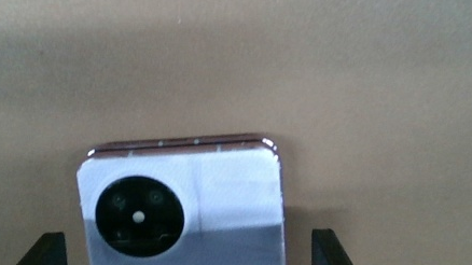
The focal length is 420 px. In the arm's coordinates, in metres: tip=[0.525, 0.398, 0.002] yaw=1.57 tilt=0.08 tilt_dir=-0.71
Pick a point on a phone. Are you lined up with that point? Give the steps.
Phone: at (182, 252)
Where the gripper would land: (189, 237)
Offset right in the picture ≈ 0.000 m
Offset up in the picture ≈ 0.003 m
Picture right, in the arm's axes = (cos(yaw), sin(yaw)) = (cos(1.57), sin(1.57)) = (0.001, 1.000)
Picture up, in the arm's axes = (-sin(yaw), cos(yaw)) = (-1.000, 0.001)
Move = offset right × picture right + offset up × picture up = 0.000 × (0.001, 1.000) + 0.003 × (-1.000, 0.001) = (-0.003, 0.000) m
New position = tip + move = (0.525, 0.398) + (-0.003, 0.000) = (0.522, 0.398) m
Length of the move = √((-0.003)² + 0.000²) = 0.003 m
Lined up (within 0.02 m)? 0.003 < 0.02, so yes
